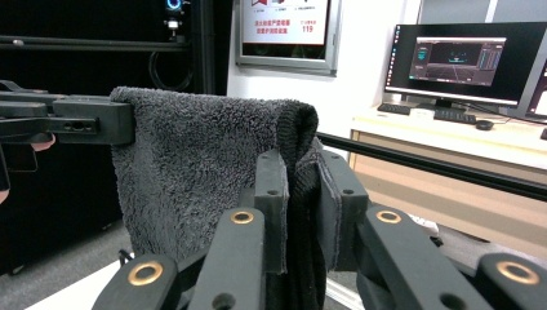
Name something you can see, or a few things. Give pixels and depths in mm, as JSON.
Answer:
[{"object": "dark towel", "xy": [192, 168], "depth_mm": 151}]

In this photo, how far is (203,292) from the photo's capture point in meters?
0.046

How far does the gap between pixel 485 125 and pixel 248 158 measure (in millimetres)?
1389

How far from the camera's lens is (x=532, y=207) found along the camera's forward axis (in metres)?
1.034

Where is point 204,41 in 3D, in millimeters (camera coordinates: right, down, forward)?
(-334, -548, 1362)

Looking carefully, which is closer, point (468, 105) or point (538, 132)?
point (538, 132)

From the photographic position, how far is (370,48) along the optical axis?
139.8cm

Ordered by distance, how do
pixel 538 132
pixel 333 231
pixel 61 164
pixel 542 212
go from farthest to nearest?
pixel 61 164
pixel 538 132
pixel 542 212
pixel 333 231

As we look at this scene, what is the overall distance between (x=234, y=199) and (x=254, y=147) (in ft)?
0.092

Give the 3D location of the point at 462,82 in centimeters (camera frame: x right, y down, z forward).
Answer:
(93.6, -35.9, 137.4)

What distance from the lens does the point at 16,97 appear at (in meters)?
0.167

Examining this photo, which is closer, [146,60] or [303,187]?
[303,187]

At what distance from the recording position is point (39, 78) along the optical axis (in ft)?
3.398

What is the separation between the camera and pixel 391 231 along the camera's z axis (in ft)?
0.207

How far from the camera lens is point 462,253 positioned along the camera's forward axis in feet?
5.041

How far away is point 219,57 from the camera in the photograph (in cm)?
142.5

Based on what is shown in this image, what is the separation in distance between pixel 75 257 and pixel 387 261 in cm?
180.0

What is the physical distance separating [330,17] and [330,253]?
134.9 cm
